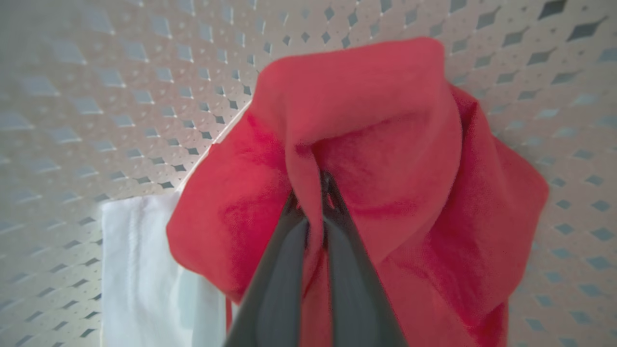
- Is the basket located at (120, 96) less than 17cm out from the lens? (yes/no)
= yes
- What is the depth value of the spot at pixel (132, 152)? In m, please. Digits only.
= 0.10
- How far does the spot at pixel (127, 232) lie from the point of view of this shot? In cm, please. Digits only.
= 12
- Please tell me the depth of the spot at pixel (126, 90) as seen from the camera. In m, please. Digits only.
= 0.08
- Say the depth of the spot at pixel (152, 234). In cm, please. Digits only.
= 13
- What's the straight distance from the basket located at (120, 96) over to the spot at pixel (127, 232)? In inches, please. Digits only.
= 3
